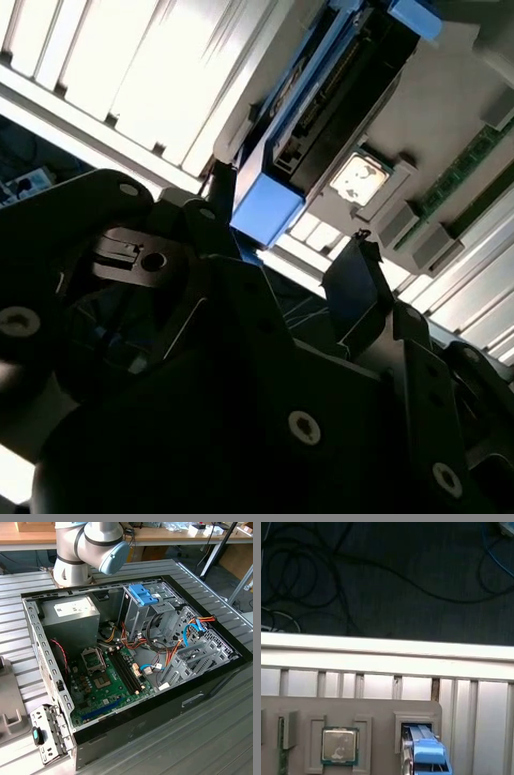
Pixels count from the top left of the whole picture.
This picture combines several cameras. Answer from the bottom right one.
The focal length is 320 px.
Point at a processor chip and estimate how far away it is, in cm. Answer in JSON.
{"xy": [338, 745], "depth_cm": 31.2}
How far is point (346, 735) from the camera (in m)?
0.31
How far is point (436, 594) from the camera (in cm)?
116.3
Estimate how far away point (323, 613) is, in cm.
117.2
